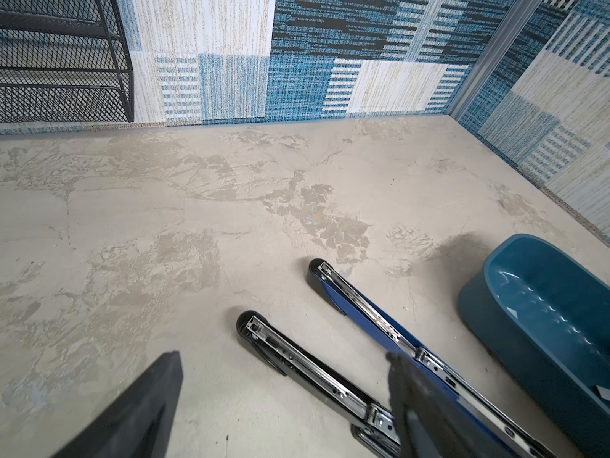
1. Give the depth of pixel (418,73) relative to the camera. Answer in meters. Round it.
Close to 0.64 meters.
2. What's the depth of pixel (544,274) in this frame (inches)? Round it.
The camera is 15 inches from pixel (544,274).
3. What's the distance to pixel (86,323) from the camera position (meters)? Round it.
Pixel (86,323) sits about 0.24 meters away.
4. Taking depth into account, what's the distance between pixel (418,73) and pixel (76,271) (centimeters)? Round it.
Around 76 centimeters, point to point.
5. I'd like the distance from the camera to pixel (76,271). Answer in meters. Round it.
Roughly 0.26 meters from the viewpoint.
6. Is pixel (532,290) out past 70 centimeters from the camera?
No.
